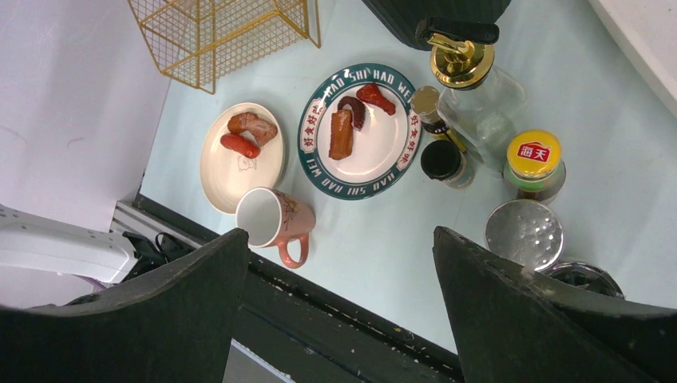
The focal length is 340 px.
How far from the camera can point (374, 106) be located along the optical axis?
50.1 cm

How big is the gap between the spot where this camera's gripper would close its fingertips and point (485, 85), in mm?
138

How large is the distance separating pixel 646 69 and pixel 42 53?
900mm

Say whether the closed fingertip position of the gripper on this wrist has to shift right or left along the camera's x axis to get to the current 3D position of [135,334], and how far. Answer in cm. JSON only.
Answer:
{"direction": "left", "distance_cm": 4.0}

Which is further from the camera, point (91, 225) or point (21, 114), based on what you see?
point (91, 225)

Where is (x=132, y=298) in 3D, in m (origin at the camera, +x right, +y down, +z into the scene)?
(-0.045, 0.023, 0.073)

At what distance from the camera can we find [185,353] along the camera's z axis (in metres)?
0.089

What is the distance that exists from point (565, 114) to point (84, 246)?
0.622 meters

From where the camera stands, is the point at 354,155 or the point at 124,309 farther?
the point at 354,155

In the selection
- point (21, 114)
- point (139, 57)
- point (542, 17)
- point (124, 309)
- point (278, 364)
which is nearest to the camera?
point (124, 309)

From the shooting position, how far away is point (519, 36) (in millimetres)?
422

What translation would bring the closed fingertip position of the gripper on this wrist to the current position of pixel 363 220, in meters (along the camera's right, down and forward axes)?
(0.033, 0.023, 0.347)

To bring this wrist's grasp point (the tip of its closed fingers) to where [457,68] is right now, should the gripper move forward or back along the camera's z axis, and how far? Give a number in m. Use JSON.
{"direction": "forward", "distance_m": 0.042}

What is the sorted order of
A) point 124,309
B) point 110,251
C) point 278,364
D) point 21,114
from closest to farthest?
point 124,309, point 110,251, point 278,364, point 21,114

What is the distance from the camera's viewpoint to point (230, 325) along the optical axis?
0.410ft

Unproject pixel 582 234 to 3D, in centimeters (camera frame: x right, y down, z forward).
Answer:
(26.1, 4.5, 36.8)

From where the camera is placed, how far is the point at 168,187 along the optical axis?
2.402ft

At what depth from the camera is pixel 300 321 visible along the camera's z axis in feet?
1.728

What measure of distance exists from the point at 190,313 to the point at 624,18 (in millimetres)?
409

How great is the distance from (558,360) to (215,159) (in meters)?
0.655

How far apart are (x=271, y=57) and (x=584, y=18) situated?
0.469 m

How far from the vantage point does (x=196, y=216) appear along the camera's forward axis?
2.224 feet

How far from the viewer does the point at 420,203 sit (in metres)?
0.459

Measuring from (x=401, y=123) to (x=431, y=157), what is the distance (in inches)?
5.37

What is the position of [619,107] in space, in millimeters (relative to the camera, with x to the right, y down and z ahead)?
(298, -92, 365)

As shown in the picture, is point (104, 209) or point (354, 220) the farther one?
point (104, 209)

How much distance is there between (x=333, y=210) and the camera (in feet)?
1.717
